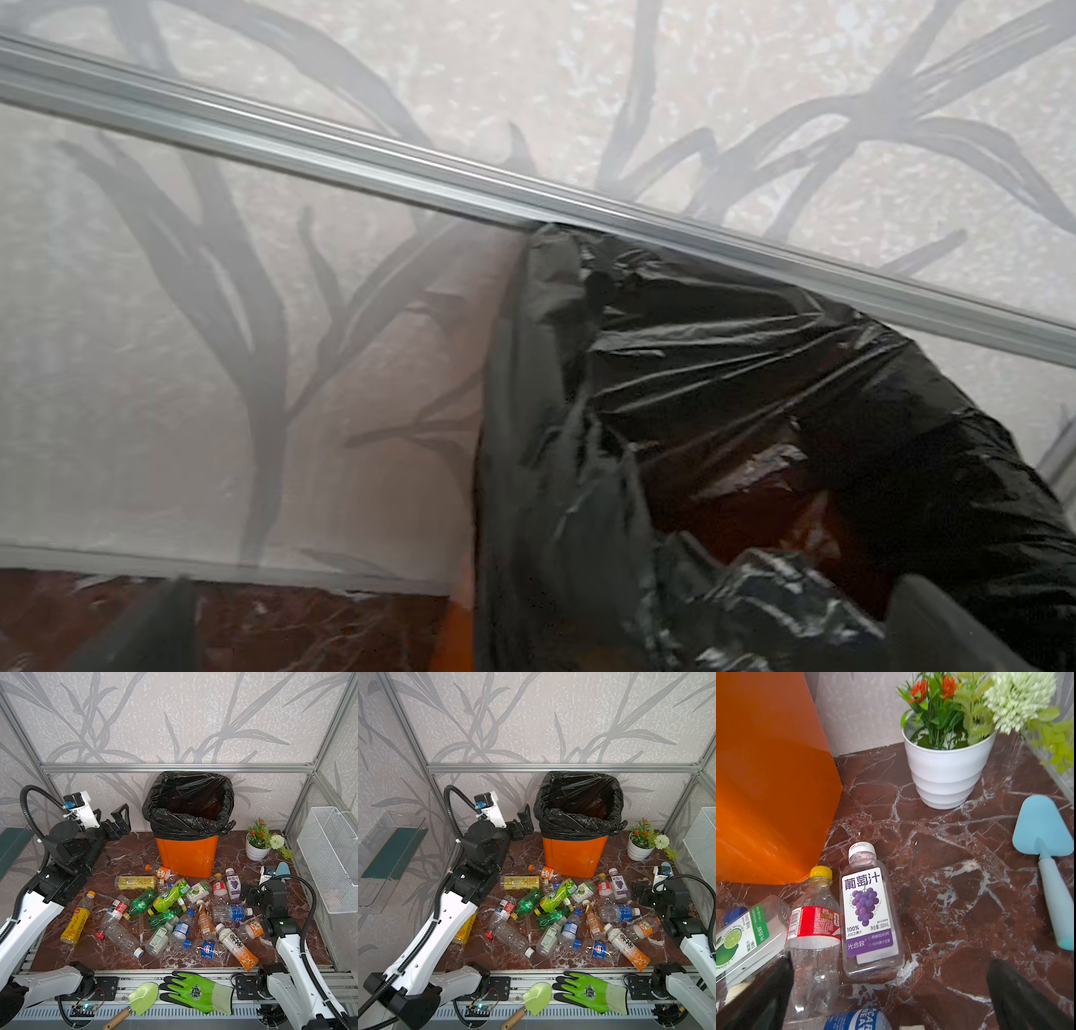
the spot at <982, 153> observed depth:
0.574 m
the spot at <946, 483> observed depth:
0.432 m
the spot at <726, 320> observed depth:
0.500 m
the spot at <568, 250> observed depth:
0.428 m
